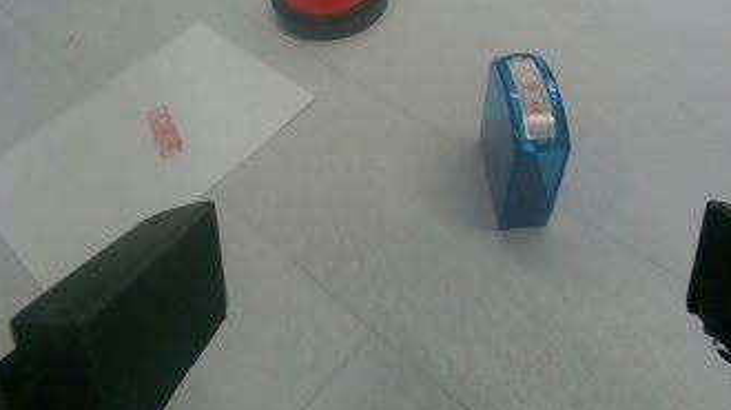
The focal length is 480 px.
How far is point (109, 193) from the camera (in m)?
0.230
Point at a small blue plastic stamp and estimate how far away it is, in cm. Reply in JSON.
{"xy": [523, 129], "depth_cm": 16.5}
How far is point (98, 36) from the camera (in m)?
0.293
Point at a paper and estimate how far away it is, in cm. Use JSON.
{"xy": [142, 147], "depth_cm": 24.4}
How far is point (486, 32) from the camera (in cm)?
27.1
